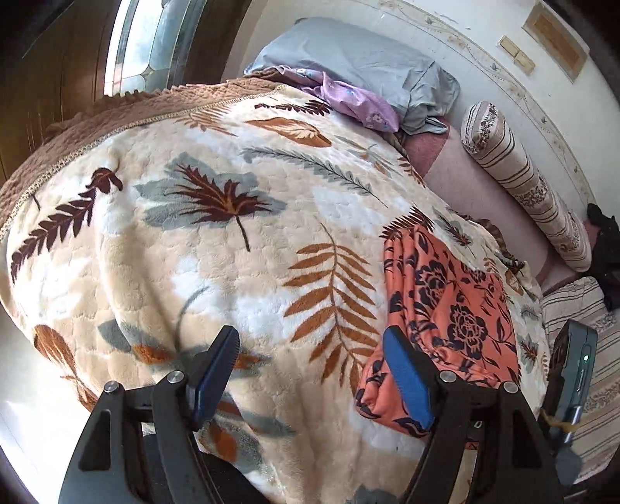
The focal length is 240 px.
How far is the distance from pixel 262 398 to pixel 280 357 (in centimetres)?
3.4

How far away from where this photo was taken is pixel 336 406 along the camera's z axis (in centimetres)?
15.6

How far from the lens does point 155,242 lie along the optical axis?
16.3 cm

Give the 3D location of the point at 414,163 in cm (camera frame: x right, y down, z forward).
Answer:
(30.4, -29.9, 59.2)

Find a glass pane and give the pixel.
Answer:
(147,42)

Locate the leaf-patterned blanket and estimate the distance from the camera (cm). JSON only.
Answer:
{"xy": [232, 232], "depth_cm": 20.6}

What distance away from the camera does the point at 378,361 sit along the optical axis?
17.9 cm

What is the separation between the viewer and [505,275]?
0.535m

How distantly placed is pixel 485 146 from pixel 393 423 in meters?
0.671

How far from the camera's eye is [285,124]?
1.331ft

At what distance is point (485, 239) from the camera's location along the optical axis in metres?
0.570

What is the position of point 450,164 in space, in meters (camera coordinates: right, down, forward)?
(0.409, -0.297, 0.558)

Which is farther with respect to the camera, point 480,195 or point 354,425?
point 480,195

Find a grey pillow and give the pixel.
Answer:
(360, 58)

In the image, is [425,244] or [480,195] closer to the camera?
[425,244]

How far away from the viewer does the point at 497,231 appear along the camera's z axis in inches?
21.95

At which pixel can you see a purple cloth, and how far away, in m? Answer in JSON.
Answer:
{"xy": [357, 97], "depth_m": 0.476}

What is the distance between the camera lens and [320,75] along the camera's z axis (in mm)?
485

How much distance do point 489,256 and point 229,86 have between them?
807 mm

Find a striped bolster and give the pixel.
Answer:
(522, 178)

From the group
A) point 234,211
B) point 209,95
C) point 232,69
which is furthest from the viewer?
point 232,69
